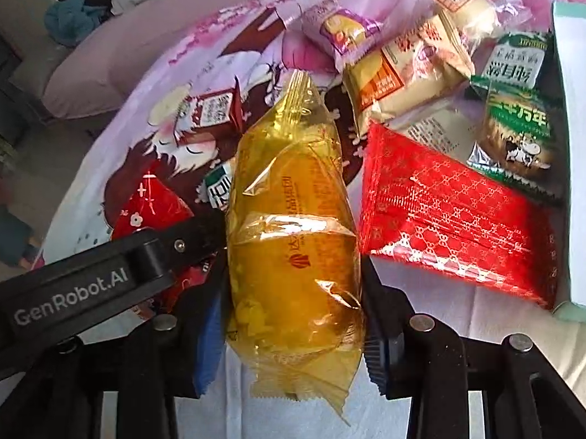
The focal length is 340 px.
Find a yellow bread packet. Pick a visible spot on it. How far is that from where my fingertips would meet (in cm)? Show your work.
Where the fingertips would meet: pixel (291, 263), depth ≈ 12.9 cm
Yellow bread packet: pixel (296, 329), depth ≈ 8.6 cm
Ahead = object depth - fingertip depth = 8.6 - 12.9 = -4.3 cm
Right of the fingertips ≈ 0.1 cm
Down from the fingertips ≈ 0.7 cm
Total distance = sqrt(ahead^2 + right^2 + down^2) = sqrt((-4.3)^2 + 0.1^2 + 0.7^2) = 4.4 cm
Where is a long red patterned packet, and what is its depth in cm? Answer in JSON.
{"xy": [434, 214], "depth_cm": 12.4}
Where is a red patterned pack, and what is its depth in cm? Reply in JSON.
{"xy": [154, 207], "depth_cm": 12.9}
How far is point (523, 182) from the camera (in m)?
0.14
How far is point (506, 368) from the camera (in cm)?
5.7
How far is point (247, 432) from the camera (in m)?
0.14
